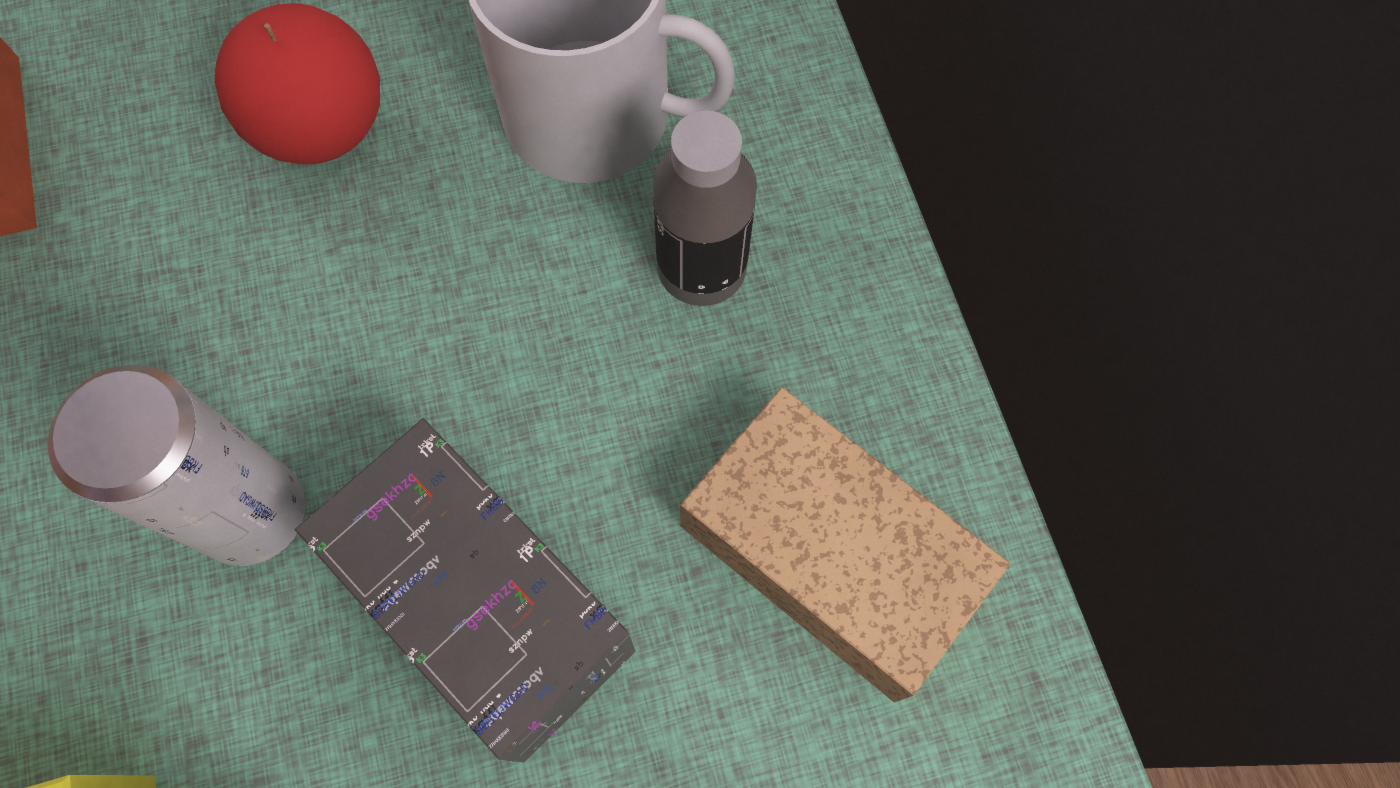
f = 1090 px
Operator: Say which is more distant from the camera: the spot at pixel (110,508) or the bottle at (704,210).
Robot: the bottle at (704,210)
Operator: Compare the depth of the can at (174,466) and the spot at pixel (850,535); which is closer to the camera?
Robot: the can at (174,466)
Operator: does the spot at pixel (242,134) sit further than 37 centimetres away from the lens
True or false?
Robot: true
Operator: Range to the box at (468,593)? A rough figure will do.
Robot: 44 centimetres
